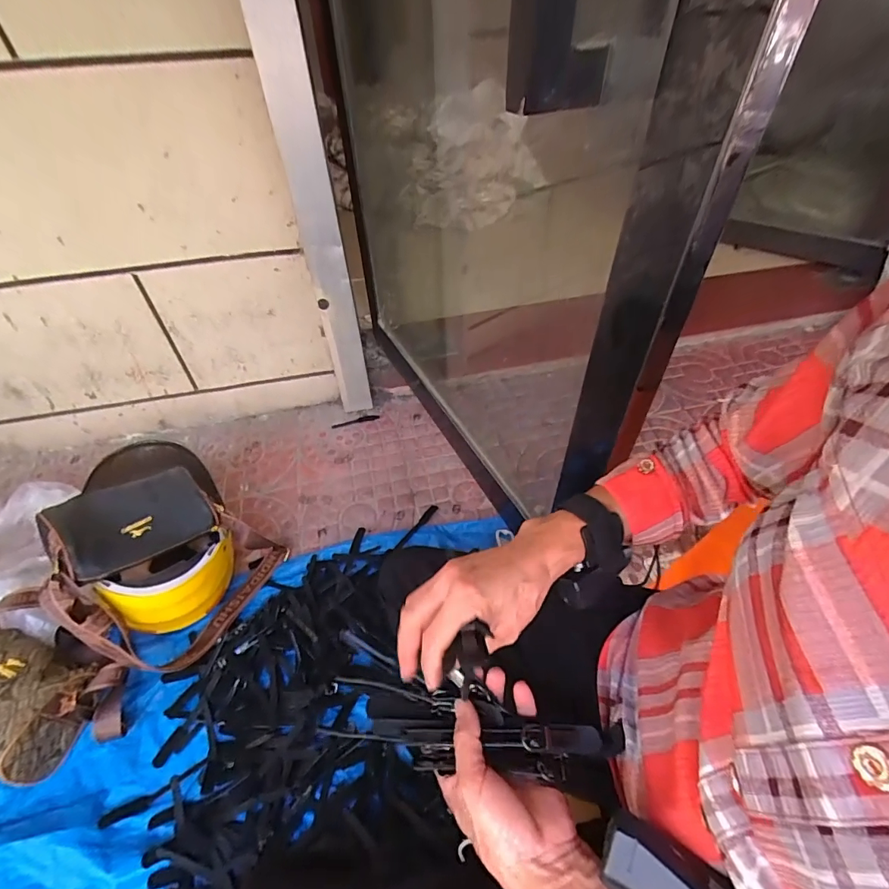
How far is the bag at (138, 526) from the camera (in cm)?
72.5
